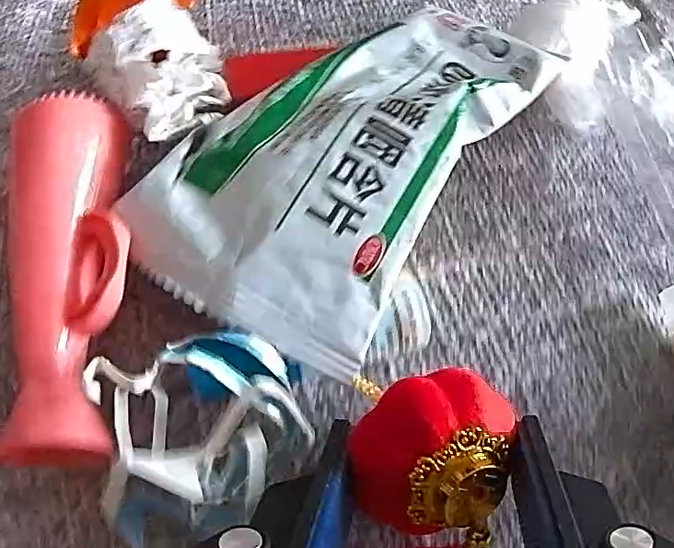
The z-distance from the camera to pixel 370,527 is five inches.
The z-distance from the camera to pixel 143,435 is five inches.
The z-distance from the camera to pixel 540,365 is six inches.
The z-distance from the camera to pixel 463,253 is six inches.
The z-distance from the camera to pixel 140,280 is six inches.
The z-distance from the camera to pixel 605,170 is seven inches.
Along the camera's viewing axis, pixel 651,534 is three inches out.
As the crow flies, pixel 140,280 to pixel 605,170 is six inches.
